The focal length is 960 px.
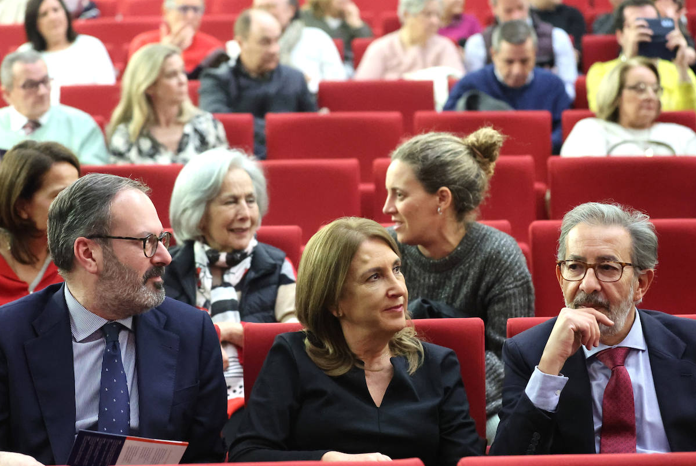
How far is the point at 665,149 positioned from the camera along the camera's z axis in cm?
373

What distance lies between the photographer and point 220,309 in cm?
250

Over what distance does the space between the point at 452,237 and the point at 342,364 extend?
0.71 m

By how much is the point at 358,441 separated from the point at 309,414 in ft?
0.36

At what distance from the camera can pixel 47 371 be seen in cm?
187

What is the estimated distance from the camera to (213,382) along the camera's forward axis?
1.97 meters

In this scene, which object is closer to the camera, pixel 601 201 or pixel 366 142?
pixel 601 201

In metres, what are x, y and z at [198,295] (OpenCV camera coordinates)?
(-0.40, 0.17, 2.55)

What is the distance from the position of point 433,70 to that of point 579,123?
1387 mm

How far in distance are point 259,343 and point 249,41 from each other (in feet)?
8.86

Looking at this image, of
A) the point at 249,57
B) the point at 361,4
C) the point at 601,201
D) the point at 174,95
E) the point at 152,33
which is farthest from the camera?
the point at 361,4

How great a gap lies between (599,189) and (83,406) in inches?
77.7

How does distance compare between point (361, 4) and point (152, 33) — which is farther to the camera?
point (361, 4)

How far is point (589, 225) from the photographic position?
1.97 m

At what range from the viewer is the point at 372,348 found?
6.53ft

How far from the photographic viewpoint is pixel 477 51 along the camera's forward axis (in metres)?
5.41

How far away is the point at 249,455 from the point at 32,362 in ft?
1.50

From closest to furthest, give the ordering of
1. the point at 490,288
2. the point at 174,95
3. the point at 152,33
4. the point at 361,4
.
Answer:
the point at 490,288 < the point at 174,95 < the point at 152,33 < the point at 361,4

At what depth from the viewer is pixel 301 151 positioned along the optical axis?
389cm

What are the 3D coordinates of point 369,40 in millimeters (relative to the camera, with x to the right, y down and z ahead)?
(130, -1140, 5740)

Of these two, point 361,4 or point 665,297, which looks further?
point 361,4

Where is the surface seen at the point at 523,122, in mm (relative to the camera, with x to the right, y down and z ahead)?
(705, -445, 3893)

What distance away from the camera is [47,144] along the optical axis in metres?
2.67
